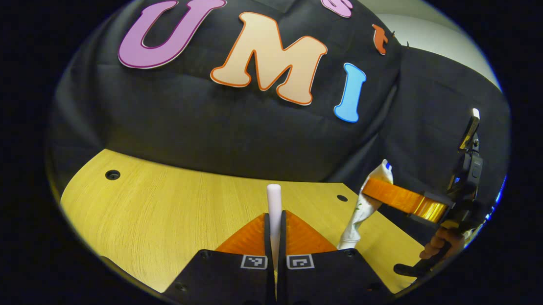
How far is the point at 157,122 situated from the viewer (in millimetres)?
362

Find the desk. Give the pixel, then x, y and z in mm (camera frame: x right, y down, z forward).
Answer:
(159, 206), at (-262, 147, 278)

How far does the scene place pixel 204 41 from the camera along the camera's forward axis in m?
0.295

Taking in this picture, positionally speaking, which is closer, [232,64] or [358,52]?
[232,64]

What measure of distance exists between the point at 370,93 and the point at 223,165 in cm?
73.8

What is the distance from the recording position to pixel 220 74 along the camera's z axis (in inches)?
14.37

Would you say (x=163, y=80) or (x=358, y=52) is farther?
(x=358, y=52)

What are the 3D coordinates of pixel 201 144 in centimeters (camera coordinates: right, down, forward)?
(-21.7, -2.7, 45.1)

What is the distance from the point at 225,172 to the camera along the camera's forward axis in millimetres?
535

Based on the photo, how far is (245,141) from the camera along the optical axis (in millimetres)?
500

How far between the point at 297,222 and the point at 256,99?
0.413 m

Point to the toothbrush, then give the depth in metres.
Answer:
(273, 202), 0.129 metres

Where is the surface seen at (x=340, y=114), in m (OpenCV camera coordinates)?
(0.280, -0.174, 0.577)

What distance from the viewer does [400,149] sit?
62.3 centimetres

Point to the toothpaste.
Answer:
(367, 206)

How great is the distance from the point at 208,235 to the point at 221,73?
18.04 inches

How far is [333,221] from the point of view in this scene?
45.5 centimetres

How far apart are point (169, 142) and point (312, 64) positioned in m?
0.543

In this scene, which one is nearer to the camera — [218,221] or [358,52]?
[218,221]

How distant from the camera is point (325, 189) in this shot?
67.6cm
